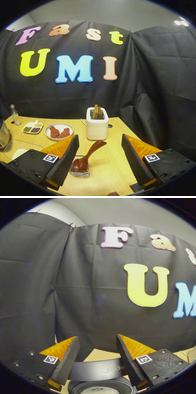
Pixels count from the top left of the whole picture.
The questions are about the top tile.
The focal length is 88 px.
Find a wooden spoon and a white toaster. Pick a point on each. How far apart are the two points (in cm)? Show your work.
Wooden spoon: pixel (95, 146), depth: about 23.0 cm
White toaster: pixel (97, 126), depth: about 44.4 cm
Difference across the image: about 0.3 cm
Depth difference = 44.4 - 23.0 = 21.4 cm
Total distance = sqrt(difference across the image^2 + depth difference^2) = sqrt(0.3^2 + 21.4^2) = 21.4 cm
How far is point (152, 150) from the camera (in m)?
0.076
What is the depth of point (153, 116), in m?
0.744
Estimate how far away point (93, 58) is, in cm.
80.8
